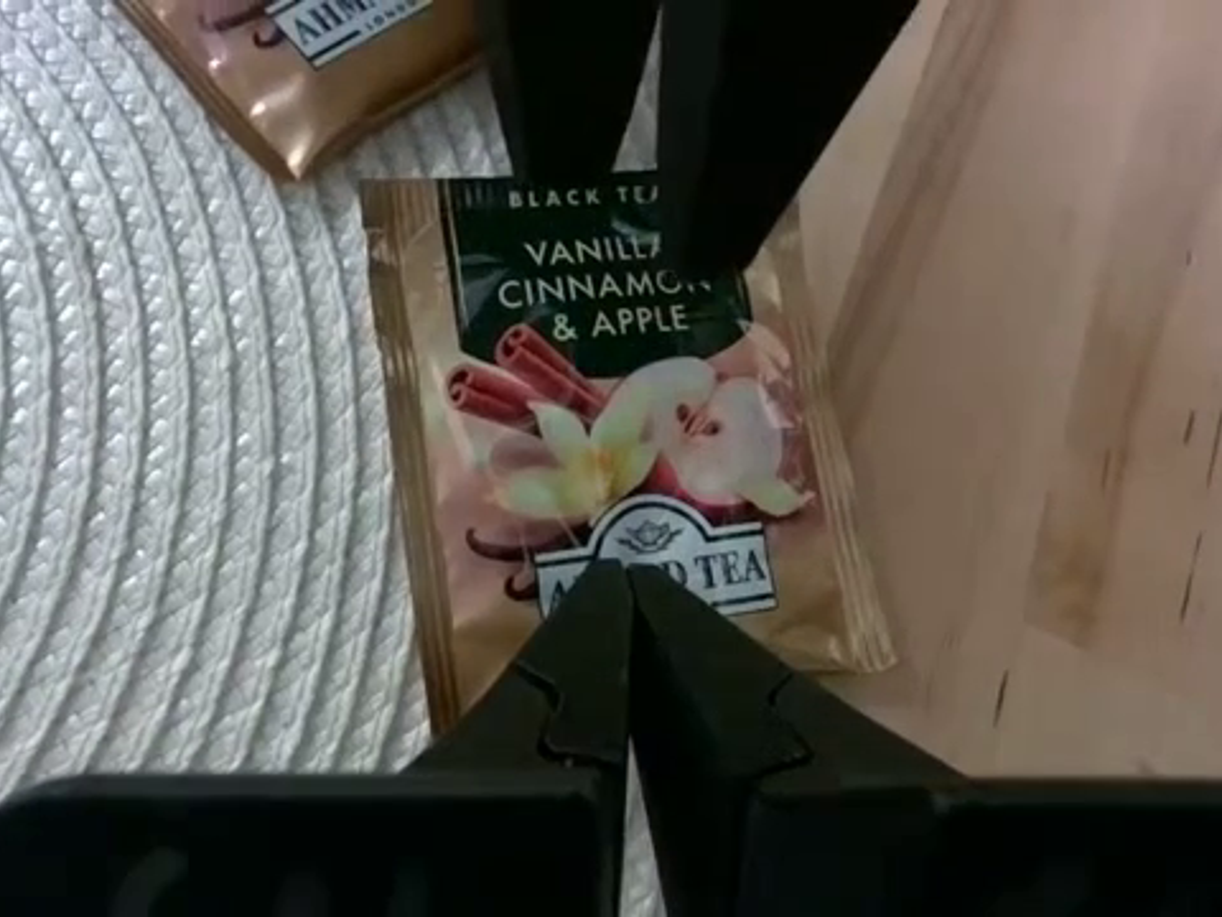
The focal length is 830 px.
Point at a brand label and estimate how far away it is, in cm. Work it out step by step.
Pixel: (653, 531)
Edge pixels: (535, 555), (767, 555)
Apparent size = 767 - 535 = 232 px
Actual size ~ 2.9 cm
Distance from the camera = focal length * actual size / apparent size = 830 * 2.9 / 232 = 10.4 cm
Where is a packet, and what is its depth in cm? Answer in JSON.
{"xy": [614, 424], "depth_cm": 10.0}
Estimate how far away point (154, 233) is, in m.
0.101
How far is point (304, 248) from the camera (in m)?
0.106
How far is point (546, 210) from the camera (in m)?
0.104
